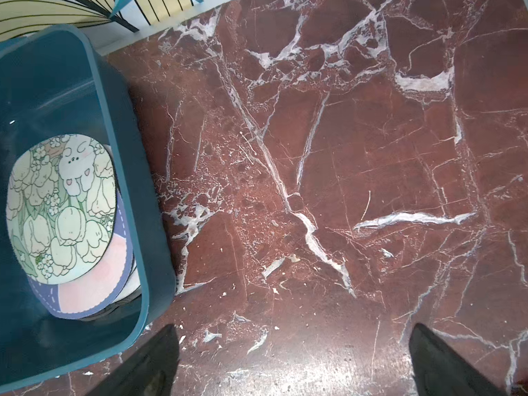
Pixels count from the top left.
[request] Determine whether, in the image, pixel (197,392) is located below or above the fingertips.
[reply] below
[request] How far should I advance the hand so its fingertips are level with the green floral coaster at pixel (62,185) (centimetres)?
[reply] 20.6
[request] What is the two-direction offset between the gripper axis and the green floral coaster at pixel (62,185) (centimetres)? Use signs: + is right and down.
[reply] -29.1, 2.4
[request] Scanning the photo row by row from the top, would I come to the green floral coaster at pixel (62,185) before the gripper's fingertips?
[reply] yes
